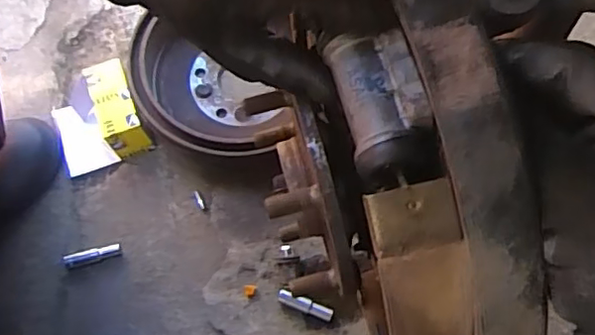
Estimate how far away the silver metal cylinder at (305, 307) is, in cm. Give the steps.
Edge pixels: (277, 294), (333, 316)
Actual size ≈ 6.8 cm
Size in pixels = sqrt((333 - 277)^2 + (316 - 294)^2) = 60 px
Focal length ≈ 590 px
Distance from the camera = focal length * actual size / size in pixels = 590 * 6.8 / 60 = 66.9 cm
